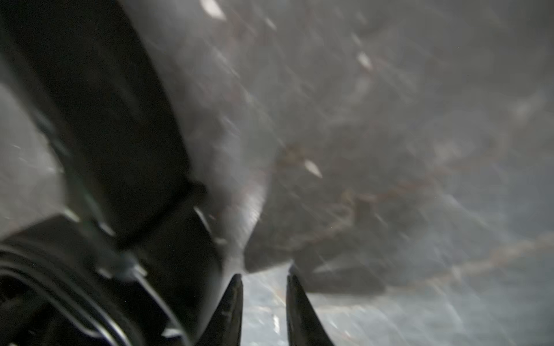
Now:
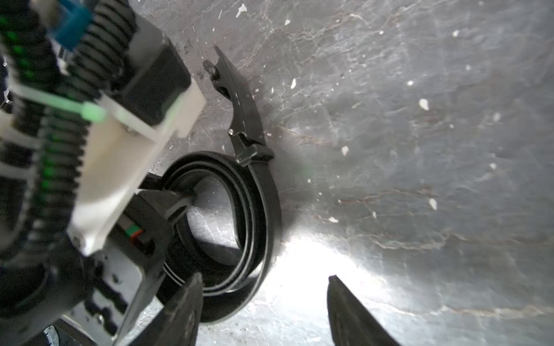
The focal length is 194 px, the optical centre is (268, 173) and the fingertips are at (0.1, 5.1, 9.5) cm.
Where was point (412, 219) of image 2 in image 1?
[300, 201]
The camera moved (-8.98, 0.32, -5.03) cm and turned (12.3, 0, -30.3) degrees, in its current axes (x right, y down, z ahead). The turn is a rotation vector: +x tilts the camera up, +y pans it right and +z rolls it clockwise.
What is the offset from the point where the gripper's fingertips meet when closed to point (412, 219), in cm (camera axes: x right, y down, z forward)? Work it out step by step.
Match in image 1: (300, 201)
Lens distortion: small
Corrected for the turn = (300, 201) rotated by (-12.3, 0, 30.3) degrees = (271, 257)
Shift in x = 271 - 412 = -141 px
Pixels from centre = 271 - 268 = 3 px
Depth = (focal length * move right - pixels from centre * move ahead) / shift = (194 * (-8.98) - 3 * (-5.03)) / (-141) = (-1742.12 - (-15.09)) / (-141) = -1727.03 / (-141) = 12.2 cm
Right of the camera ≈ 9.1 cm
Down from the camera ≈ 2.7 cm
From the fingertips = (right, down, depth) - fingertips = (9.1, 2.7, 12.2) - (0.1, 5.1, 9.5) = (9.0, -2.4, 2.7) cm
If I closed now, would that point be between the fingertips? no
